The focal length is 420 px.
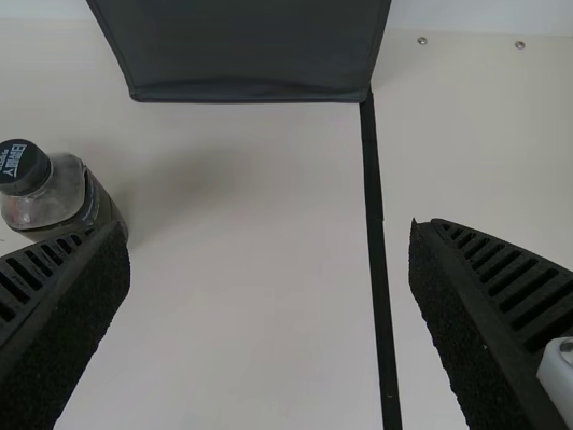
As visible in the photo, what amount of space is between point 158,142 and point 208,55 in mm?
120

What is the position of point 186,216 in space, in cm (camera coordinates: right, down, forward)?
(-10.8, 0.1, 46.6)

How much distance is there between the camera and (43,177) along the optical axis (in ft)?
1.044

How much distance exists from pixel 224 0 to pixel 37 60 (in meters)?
0.318

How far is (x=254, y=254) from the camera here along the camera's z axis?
44.9 cm

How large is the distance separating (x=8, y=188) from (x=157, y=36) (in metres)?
0.220

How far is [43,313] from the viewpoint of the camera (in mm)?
79

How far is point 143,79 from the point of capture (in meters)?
0.502

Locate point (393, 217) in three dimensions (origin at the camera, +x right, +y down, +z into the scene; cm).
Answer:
(11.9, 0.2, 46.8)

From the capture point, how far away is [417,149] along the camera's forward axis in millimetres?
505

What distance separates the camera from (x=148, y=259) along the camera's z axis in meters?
0.446

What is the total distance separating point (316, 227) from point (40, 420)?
0.395 m

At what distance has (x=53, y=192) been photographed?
0.332 m

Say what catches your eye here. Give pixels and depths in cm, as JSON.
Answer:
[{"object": "bottle", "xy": [45, 189], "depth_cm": 32.7}]

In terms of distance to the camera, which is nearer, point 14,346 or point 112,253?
point 14,346

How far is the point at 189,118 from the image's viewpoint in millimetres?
519

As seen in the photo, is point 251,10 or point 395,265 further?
point 395,265

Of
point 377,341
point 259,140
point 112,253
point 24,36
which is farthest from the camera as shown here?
point 24,36
